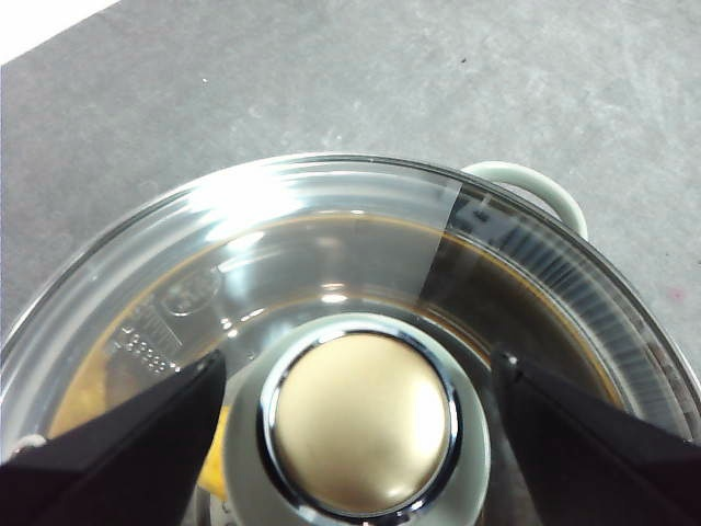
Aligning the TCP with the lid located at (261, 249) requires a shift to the left.
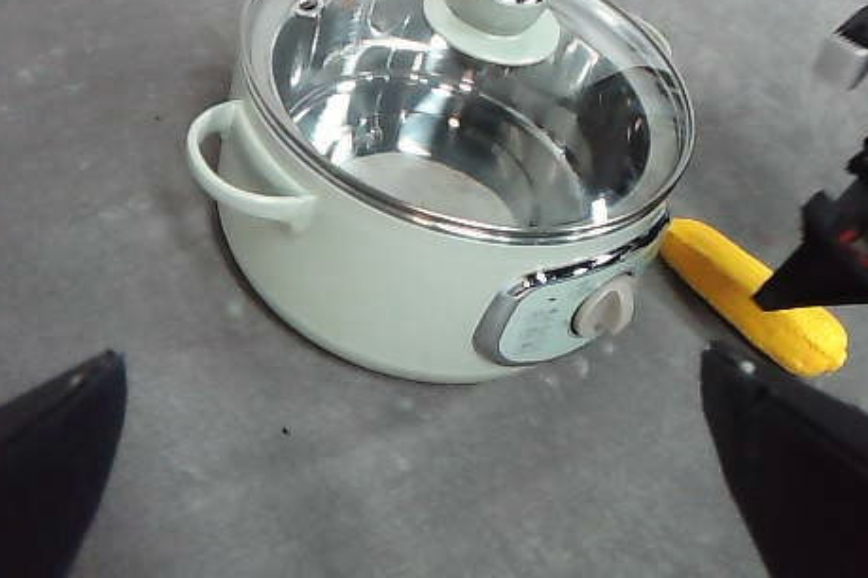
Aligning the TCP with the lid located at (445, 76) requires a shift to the right.
